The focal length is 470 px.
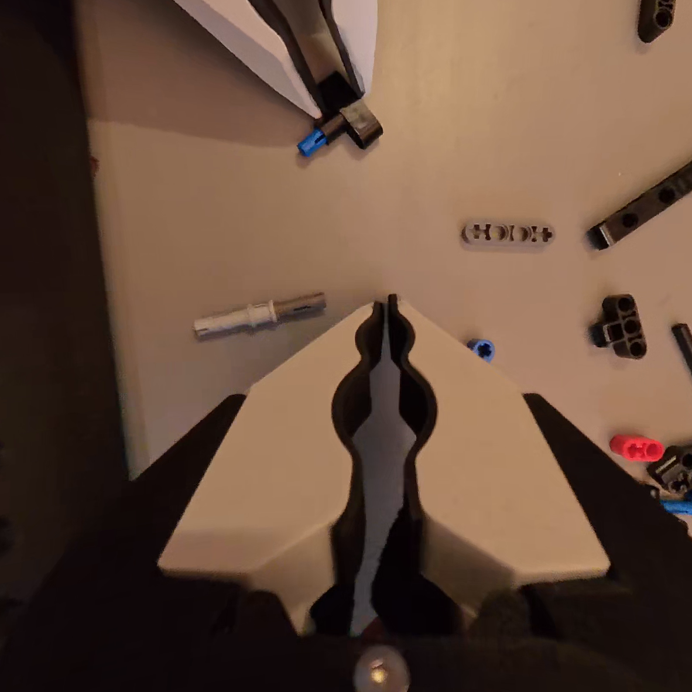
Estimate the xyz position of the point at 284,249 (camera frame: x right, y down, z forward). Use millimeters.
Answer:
(-19, -31, 153)

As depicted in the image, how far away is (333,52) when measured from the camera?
15.1cm

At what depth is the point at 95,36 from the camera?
0.147 meters

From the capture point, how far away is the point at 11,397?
0.131 meters

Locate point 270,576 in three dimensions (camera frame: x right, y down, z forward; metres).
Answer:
(-0.010, 0.031, 0.065)

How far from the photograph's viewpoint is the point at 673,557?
0.201 ft

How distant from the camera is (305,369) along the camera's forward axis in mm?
103

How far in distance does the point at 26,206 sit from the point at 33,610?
0.353 ft

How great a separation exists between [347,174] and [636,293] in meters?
0.110

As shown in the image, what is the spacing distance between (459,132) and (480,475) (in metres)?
0.123

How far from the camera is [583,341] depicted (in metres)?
0.161

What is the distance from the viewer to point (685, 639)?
0.053 meters

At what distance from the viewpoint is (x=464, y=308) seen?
0.158m

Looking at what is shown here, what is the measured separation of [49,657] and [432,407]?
66 mm

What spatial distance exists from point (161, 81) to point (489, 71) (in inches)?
4.10

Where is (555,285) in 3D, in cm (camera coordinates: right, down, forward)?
(7.4, -2.1, 15.9)

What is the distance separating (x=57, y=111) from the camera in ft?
0.447

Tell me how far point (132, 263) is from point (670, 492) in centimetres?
20.0
